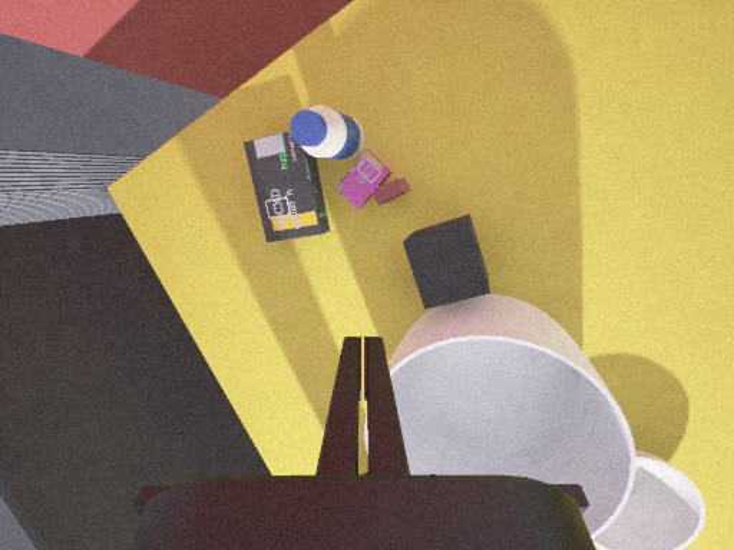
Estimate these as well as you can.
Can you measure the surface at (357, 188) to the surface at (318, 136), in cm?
10.3
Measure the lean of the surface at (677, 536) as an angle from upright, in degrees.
16
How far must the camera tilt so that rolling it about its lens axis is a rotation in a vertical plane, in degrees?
69
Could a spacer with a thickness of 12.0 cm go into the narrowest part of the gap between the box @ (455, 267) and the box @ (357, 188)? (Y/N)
N.
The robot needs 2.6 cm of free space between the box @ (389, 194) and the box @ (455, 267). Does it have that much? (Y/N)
Y.
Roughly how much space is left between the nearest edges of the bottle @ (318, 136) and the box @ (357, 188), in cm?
0.7
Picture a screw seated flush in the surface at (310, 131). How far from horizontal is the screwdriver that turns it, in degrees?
90
